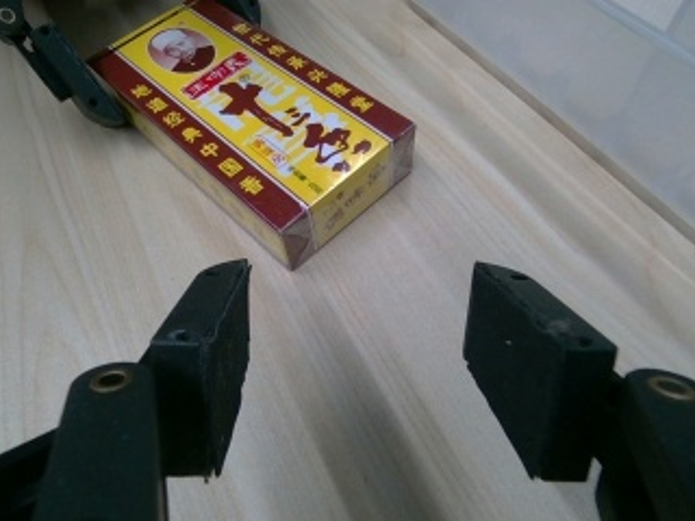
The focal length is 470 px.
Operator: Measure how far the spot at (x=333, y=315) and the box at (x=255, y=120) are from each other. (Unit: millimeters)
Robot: 71 millimetres
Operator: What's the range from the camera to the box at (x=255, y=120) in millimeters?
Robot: 158 millimetres
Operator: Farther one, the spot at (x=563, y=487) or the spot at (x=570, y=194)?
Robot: the spot at (x=570, y=194)
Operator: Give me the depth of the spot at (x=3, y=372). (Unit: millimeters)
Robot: 139 millimetres
